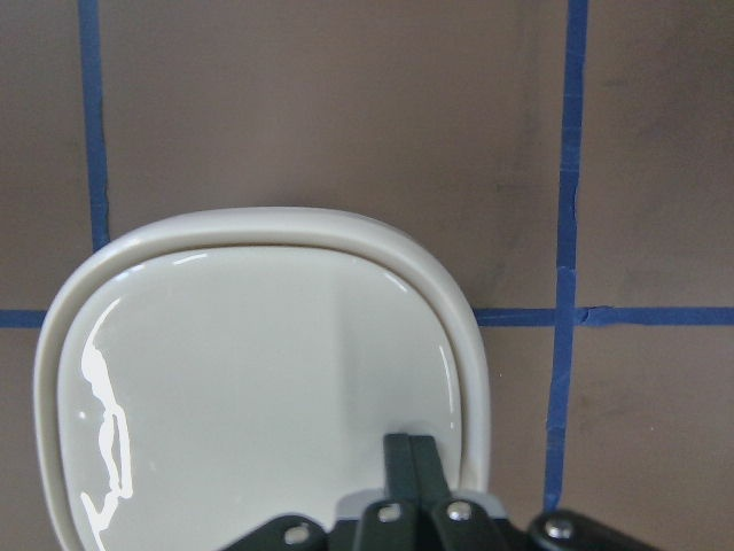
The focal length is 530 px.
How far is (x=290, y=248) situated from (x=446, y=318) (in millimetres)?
51

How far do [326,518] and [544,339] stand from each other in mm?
162

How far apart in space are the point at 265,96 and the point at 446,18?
97 mm

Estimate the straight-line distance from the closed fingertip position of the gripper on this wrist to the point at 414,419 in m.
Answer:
0.015

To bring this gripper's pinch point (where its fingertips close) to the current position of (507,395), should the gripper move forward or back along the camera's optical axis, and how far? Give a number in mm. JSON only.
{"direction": "forward", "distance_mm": 129}

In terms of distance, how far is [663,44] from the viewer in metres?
0.261

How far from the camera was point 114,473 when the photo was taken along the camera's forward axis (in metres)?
0.165

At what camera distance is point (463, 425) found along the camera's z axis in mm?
164

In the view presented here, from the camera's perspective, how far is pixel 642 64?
0.861 ft

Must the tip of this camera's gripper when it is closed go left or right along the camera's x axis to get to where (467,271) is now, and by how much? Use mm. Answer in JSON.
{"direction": "right", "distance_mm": 38}

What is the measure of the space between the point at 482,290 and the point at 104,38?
228 millimetres

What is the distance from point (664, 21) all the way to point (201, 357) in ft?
0.869

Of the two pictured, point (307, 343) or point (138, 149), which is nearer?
point (307, 343)

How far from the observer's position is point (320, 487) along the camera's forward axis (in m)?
0.167

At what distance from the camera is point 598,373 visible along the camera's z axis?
0.939 ft

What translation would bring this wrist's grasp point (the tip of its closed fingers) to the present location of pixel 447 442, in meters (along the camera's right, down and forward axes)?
(0.012, -0.008, 0.003)

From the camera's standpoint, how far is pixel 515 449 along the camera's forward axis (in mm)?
293

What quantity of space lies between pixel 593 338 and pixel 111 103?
0.276 metres

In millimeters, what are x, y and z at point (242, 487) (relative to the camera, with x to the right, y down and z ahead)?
(-41, 68, 167)

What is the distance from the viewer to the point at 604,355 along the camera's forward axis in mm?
285

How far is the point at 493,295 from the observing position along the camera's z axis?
0.280m

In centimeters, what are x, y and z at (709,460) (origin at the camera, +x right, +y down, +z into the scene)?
(18.7, 10.5, 29.4)

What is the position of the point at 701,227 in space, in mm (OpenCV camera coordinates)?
(170, -23, 274)

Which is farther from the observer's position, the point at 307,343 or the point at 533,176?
the point at 533,176
